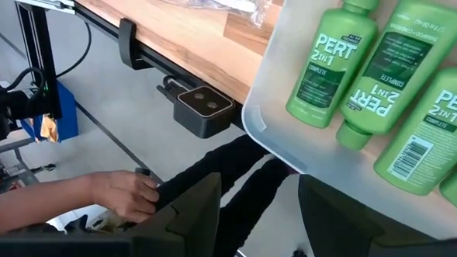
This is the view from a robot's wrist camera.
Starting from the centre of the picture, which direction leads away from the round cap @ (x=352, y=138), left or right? left
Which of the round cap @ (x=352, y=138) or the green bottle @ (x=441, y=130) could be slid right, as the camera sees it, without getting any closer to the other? the green bottle
